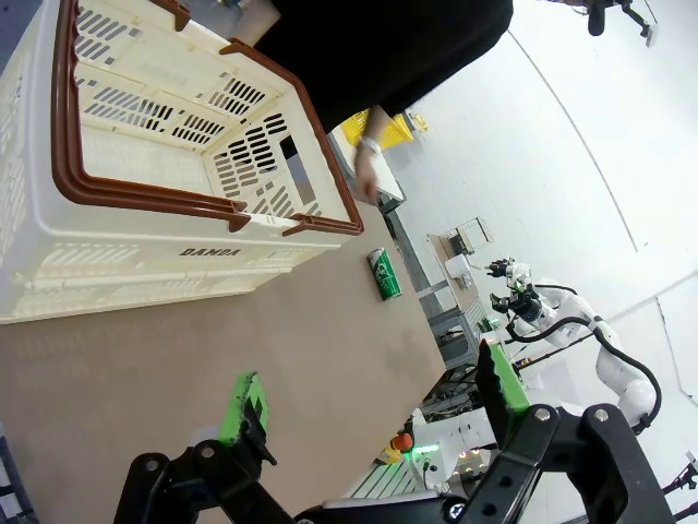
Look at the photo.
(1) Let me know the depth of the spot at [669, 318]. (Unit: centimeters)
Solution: Approximately 349.4 cm.
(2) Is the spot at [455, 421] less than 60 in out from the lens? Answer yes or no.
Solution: yes
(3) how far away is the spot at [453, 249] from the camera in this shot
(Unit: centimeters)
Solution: It's roughly 316.9 cm from the lens.
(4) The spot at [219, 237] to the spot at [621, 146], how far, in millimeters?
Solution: Looks like 4824 mm.
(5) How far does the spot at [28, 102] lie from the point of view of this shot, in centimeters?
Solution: Looks like 15.6 cm.
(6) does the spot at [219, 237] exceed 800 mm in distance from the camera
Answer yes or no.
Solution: no
